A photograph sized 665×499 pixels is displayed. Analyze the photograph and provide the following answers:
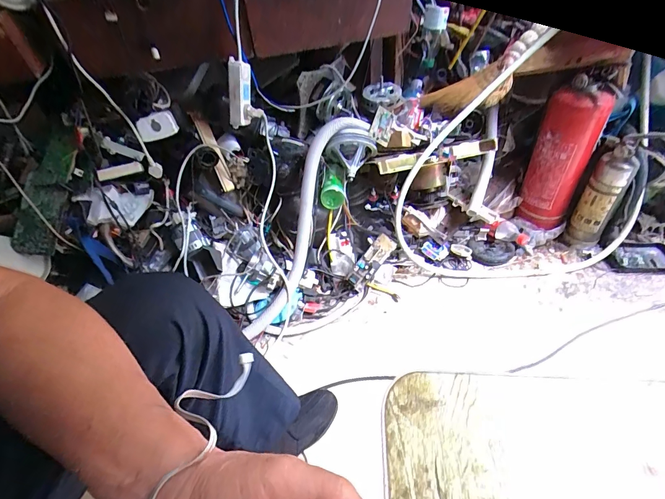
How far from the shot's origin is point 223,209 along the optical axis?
106.7 cm

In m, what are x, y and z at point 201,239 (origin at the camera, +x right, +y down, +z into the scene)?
(-0.354, -0.028, 0.964)

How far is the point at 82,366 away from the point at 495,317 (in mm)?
938

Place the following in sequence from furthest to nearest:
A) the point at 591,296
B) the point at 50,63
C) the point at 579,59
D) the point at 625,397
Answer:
the point at 591,296 → the point at 579,59 → the point at 50,63 → the point at 625,397

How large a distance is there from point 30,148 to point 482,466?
3.502 feet

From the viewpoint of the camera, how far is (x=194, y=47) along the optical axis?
853mm

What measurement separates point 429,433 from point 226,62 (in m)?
0.83

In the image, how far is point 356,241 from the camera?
43.93 inches

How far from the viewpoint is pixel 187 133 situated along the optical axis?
3.132 ft

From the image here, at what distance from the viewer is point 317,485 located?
7.30 inches

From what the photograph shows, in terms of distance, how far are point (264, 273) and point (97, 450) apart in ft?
2.51

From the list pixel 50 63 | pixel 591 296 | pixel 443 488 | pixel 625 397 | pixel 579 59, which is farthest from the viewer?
pixel 591 296

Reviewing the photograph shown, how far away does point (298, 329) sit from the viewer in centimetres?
93.9

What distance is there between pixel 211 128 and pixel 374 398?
0.82 metres

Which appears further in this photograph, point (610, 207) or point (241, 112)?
point (610, 207)

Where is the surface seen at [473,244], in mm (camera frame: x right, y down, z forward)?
(445, -15, 1120)

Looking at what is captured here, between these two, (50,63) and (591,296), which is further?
(591,296)

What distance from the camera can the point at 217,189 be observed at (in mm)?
1051

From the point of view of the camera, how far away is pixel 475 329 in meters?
0.94

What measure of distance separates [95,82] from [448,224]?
99.6cm

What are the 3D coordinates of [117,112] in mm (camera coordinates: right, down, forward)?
(-484, -308, 804)

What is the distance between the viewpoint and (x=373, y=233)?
1.07m

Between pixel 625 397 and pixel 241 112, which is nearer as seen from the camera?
pixel 625 397
